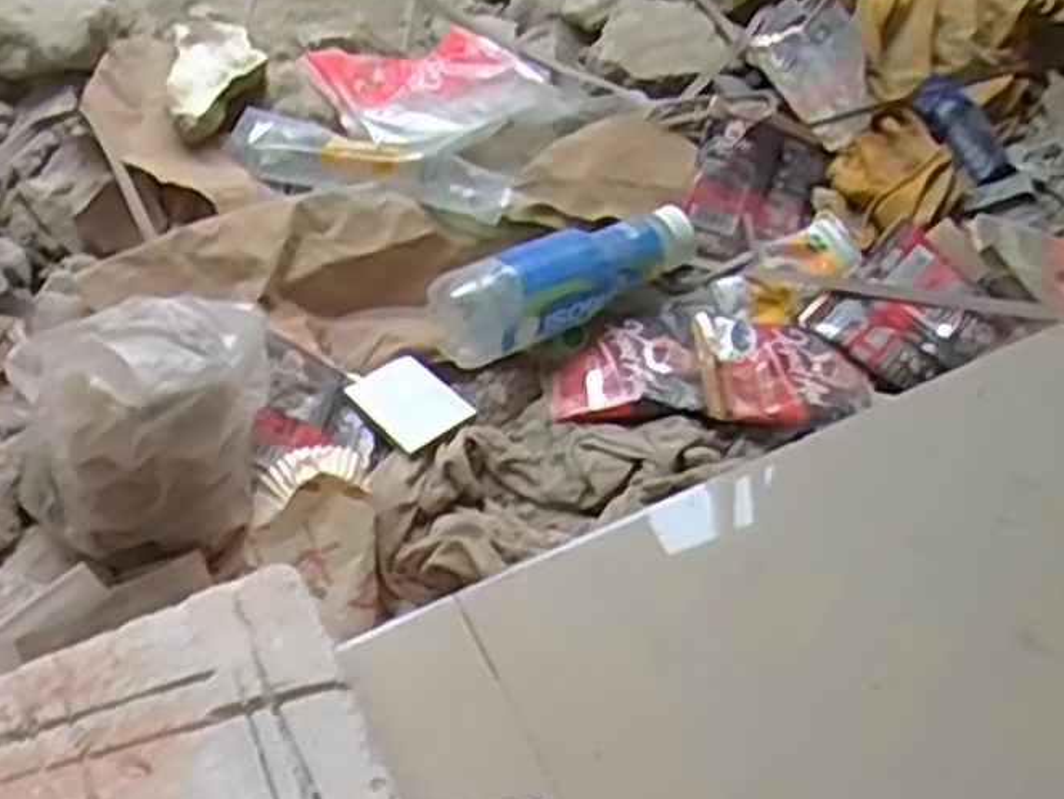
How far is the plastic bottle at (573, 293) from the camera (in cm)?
75.1
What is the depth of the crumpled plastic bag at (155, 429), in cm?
66.1
